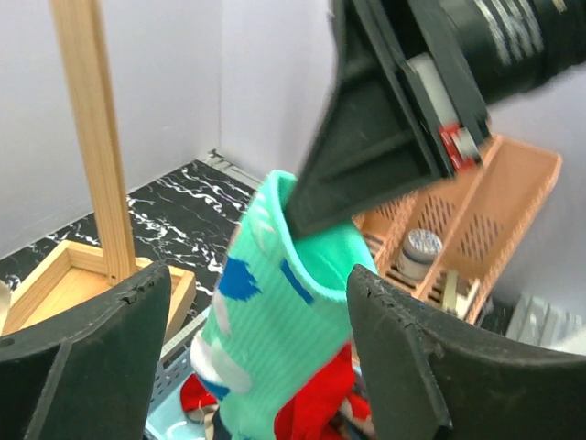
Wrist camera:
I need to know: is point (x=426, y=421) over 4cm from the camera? yes
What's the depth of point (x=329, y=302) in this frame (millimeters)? I'd estimate 180mm.
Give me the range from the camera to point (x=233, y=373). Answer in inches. Roughly 9.9in from the viewpoint.
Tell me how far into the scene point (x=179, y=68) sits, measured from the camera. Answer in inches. Point (x=179, y=68) sits about 31.8in away.
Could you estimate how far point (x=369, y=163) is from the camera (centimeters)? That's 18.9cm.
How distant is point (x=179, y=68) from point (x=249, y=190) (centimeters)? Roughly 29.7cm.
